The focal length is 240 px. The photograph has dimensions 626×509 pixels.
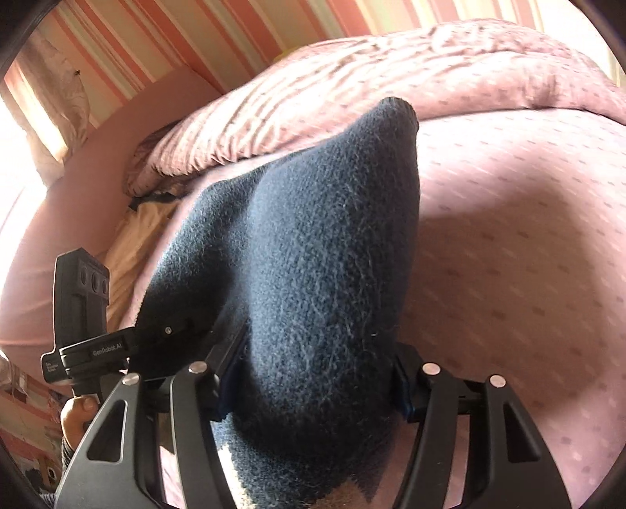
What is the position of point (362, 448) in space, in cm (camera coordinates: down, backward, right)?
(6.7, -6.3, 1.7)

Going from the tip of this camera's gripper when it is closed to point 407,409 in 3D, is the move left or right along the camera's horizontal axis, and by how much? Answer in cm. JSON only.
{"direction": "right", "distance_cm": 2.8}

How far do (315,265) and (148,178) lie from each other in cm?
105.3

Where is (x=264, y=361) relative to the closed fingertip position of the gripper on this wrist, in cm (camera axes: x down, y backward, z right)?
(0.0, 5.1, -1.8)

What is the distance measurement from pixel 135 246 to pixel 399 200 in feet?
2.85

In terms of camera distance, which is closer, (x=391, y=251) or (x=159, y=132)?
(x=391, y=251)

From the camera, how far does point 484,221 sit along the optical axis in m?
0.25

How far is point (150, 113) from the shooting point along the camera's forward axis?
95.0 centimetres

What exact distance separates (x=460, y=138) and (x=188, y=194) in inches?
33.27

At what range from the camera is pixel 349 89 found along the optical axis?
1.414ft

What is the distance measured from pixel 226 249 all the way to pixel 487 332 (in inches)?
10.09

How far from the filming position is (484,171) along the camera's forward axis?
28.7 centimetres

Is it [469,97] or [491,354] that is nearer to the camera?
[491,354]

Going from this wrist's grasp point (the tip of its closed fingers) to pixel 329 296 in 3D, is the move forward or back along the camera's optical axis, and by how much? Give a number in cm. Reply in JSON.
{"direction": "back", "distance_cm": 5.2}

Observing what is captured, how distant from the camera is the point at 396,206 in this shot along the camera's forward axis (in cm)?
9.0

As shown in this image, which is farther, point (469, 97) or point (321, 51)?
point (321, 51)

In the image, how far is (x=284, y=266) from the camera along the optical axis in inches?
3.49

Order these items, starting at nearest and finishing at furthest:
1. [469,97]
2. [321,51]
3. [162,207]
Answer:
[469,97] → [321,51] → [162,207]

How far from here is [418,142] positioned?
1.266ft

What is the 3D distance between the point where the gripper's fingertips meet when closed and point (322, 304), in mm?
57

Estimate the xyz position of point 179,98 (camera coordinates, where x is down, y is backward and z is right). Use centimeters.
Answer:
(-99.5, -109.6, -83.9)

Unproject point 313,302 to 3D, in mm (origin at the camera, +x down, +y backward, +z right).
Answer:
(15, -78, 0)

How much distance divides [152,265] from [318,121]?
0.62 m

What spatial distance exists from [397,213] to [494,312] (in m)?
0.20

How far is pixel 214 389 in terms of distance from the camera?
65 mm

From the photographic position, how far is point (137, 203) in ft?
2.89

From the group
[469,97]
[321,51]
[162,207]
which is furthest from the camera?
[162,207]
